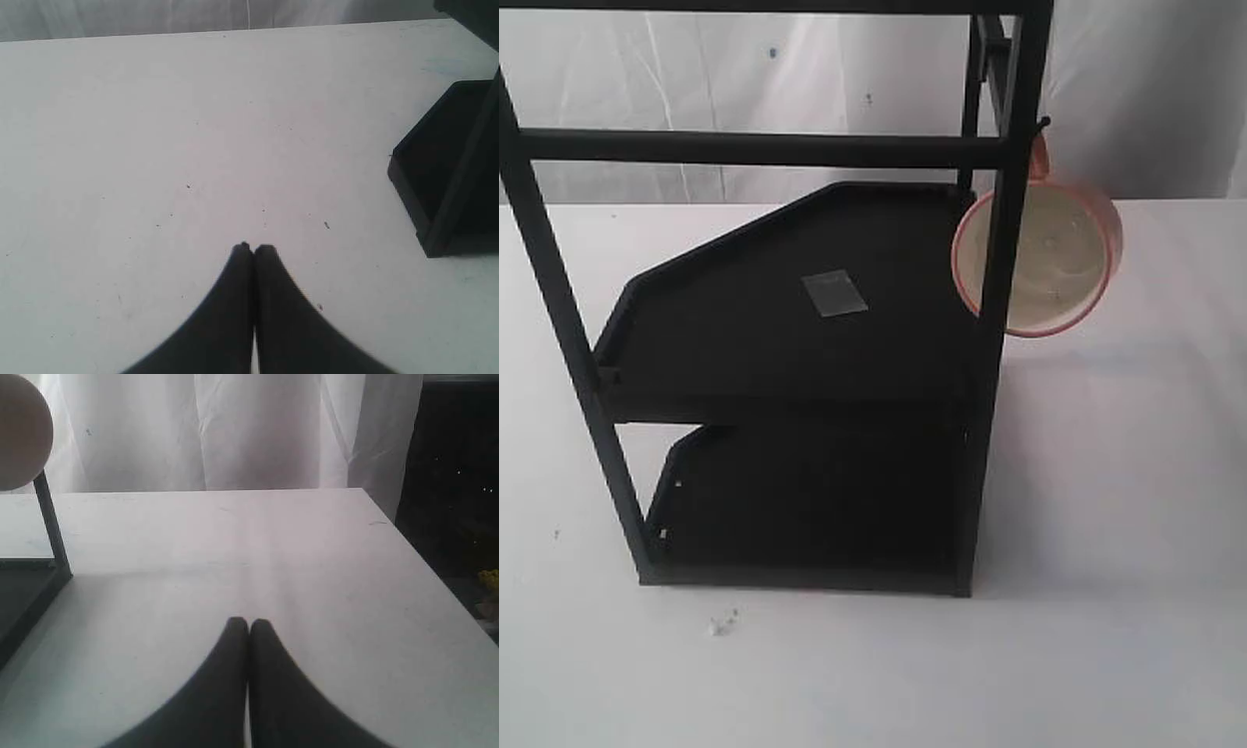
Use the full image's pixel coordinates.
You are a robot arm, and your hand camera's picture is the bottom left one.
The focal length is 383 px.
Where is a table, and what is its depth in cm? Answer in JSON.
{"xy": [272, 553], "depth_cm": 54.1}
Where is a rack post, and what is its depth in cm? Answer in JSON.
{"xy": [53, 529], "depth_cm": 49.9}
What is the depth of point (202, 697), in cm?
7.3
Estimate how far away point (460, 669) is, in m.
0.353
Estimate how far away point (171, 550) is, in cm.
55.3
